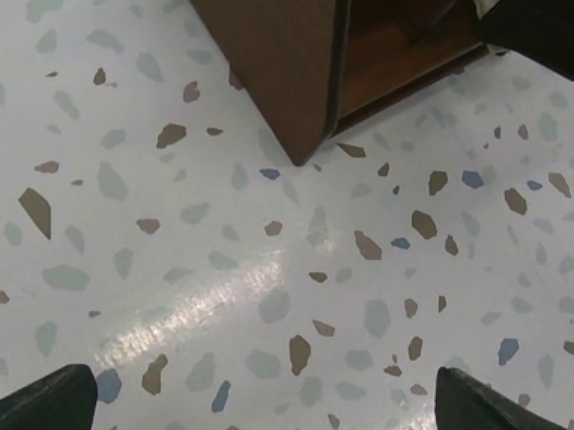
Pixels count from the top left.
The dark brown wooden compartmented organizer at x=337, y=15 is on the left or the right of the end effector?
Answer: Right
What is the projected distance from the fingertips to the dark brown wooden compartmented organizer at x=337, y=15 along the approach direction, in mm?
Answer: Roughly 161mm
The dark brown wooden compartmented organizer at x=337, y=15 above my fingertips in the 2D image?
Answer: Yes
